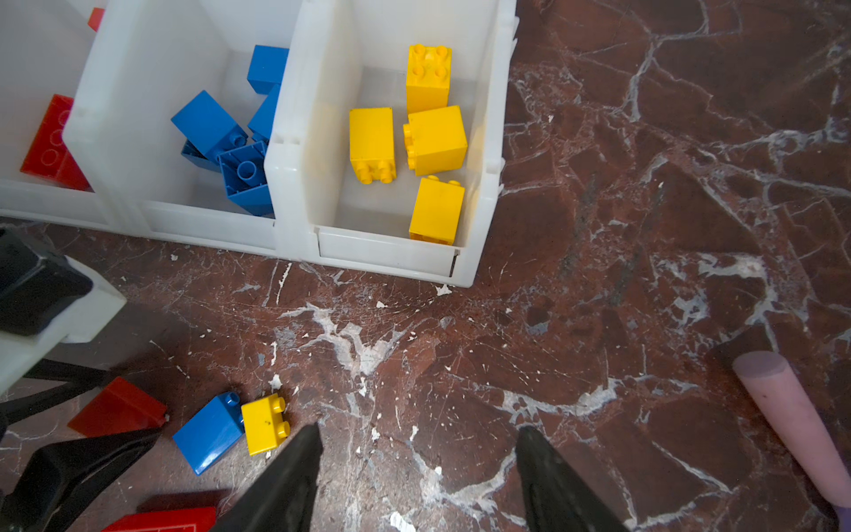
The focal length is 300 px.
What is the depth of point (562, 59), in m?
0.265
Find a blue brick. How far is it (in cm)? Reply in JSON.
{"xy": [214, 429], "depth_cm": 20.6}
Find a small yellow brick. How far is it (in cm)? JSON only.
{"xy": [430, 60], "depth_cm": 21.9}
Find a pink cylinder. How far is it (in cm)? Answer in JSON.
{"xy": [763, 370], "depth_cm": 19.3}
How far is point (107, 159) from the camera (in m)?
0.181
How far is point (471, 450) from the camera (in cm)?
21.6
